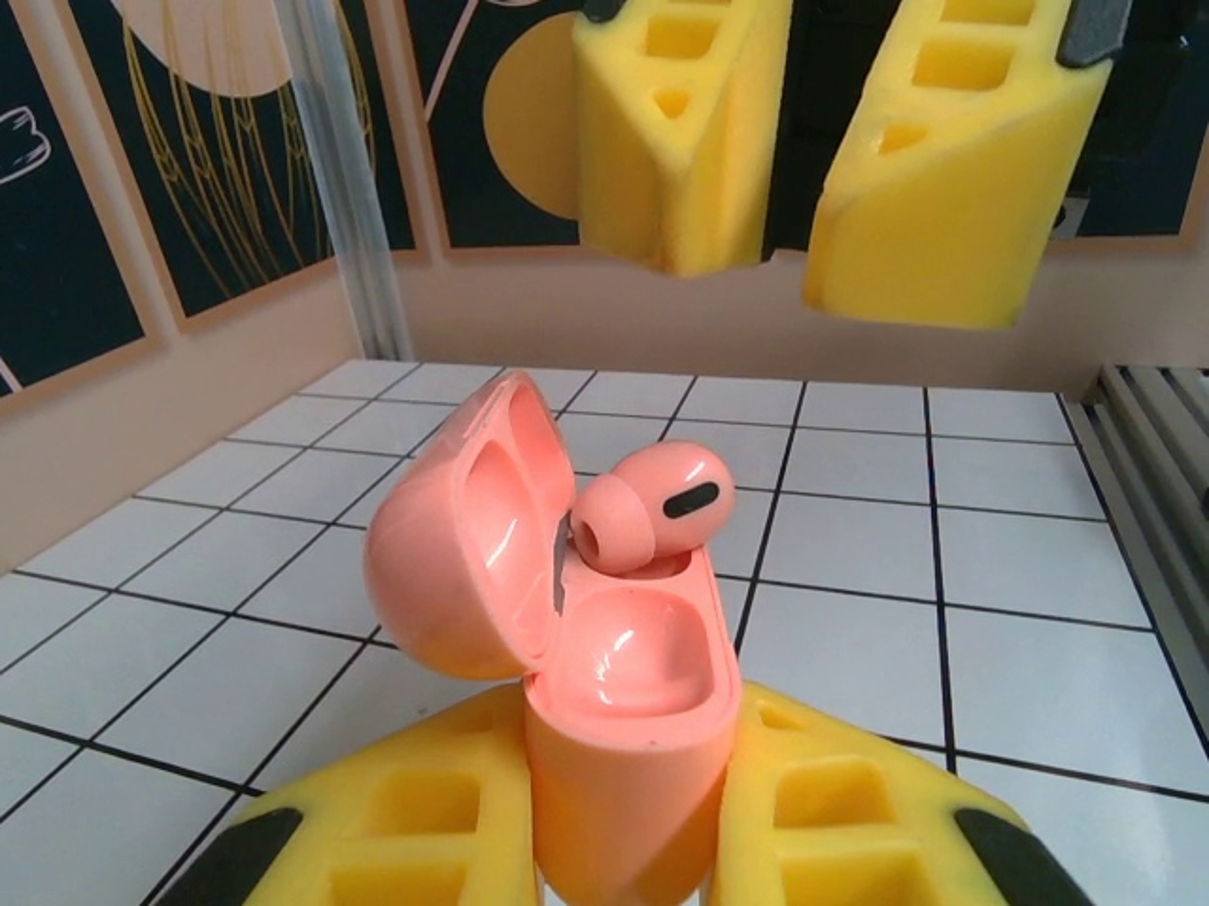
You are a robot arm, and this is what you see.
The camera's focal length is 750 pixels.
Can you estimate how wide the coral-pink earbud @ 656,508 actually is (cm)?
1.4 centimetres
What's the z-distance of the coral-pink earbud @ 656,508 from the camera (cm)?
9.5 centimetres
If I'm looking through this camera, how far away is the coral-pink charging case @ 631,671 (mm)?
79 millimetres
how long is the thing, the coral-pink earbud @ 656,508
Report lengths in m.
0.022 metres
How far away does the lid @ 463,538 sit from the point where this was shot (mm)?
62 millimetres
